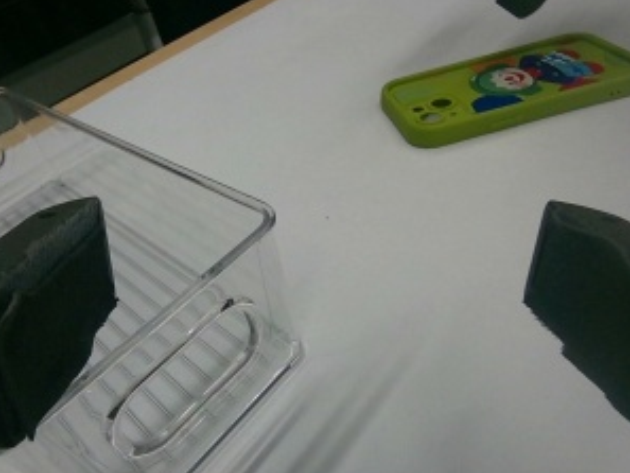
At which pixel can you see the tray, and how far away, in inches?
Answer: (153,162), 7 in
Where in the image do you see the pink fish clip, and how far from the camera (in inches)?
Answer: not in view
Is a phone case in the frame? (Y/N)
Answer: Y
